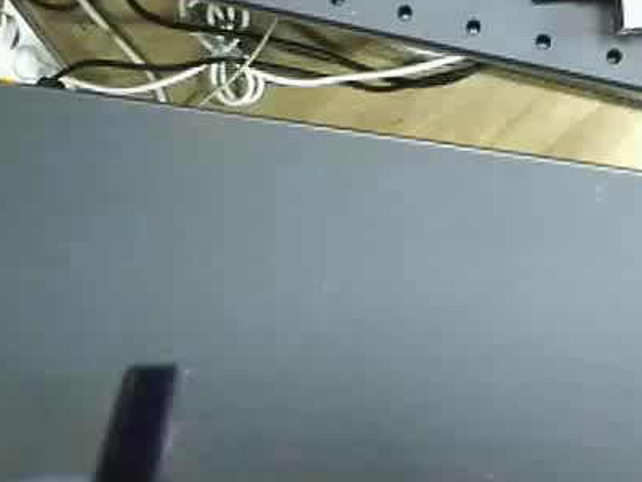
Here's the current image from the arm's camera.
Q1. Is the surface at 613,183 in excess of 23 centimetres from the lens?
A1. yes

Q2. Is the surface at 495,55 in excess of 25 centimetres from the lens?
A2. yes

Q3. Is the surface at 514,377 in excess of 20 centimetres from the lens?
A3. yes

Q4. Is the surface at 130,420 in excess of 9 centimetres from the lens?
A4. yes

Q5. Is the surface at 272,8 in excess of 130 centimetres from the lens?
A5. no

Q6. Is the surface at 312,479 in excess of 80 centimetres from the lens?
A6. no

